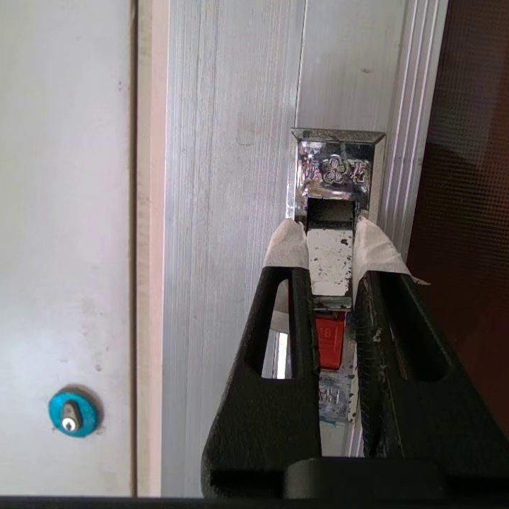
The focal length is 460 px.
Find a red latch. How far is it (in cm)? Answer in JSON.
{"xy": [329, 326], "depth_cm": 13.0}
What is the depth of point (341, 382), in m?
0.138
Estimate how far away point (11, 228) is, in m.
0.237
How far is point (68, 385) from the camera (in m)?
0.263
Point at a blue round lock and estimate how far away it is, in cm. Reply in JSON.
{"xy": [71, 405], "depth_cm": 26.3}
